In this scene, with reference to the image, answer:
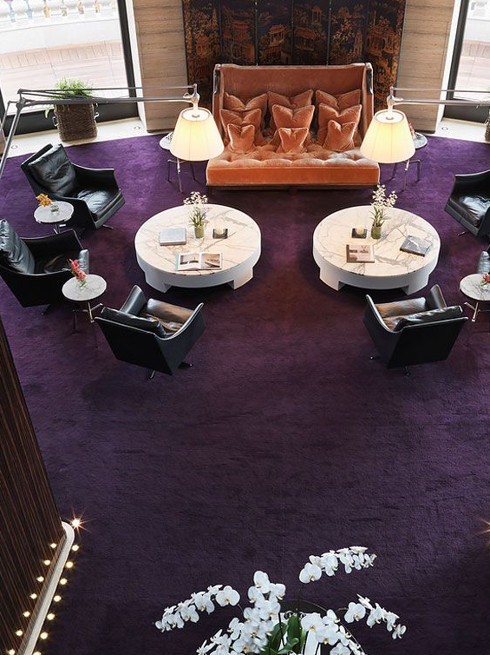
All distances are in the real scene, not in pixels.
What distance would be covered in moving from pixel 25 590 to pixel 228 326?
358cm

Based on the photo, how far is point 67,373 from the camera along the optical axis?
7.50 meters

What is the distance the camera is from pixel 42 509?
546 centimetres

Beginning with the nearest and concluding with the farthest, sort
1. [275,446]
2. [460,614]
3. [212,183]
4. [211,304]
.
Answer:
[460,614] < [275,446] < [211,304] < [212,183]

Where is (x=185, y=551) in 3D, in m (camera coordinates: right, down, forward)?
(-0.45, 1.68, 5.86)

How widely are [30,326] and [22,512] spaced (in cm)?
332

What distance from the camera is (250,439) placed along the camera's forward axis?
266 inches

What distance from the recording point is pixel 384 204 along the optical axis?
8690mm

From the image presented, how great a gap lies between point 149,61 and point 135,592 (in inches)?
307

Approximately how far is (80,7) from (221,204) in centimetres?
369

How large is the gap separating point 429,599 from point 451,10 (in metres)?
7.96

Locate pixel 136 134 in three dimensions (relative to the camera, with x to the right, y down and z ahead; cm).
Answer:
(-155, -274, 1161)

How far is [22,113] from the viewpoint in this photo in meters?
11.3

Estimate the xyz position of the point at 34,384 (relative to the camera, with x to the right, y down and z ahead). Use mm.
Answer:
(-1962, 535, 7383)

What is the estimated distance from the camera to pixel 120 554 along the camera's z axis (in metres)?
5.86

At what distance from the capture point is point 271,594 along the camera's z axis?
11.2ft

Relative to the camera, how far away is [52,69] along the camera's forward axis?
452 inches

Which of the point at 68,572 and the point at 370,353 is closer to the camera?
the point at 68,572

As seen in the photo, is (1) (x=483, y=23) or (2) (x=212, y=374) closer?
(2) (x=212, y=374)

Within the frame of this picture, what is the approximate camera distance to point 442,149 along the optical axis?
435 inches

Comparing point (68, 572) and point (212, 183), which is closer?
point (68, 572)

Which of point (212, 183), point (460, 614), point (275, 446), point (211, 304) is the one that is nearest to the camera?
point (460, 614)

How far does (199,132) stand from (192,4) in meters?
3.04
